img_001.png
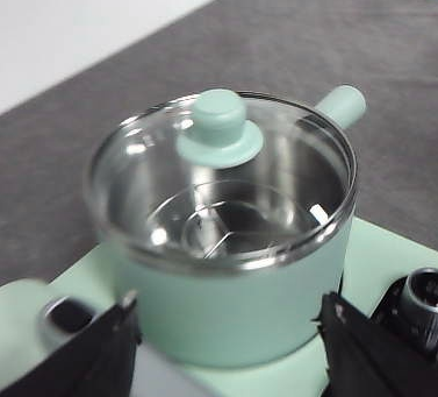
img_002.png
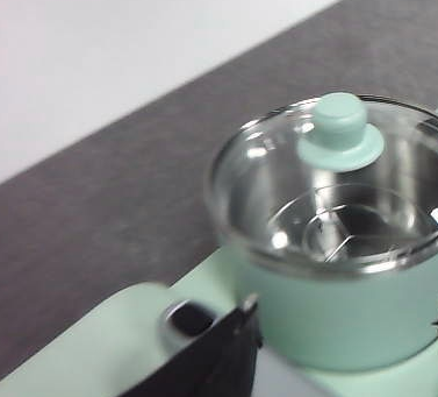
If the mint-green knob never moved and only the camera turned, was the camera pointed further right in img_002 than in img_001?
no
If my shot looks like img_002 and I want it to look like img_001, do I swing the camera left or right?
right
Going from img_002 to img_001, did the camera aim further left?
no
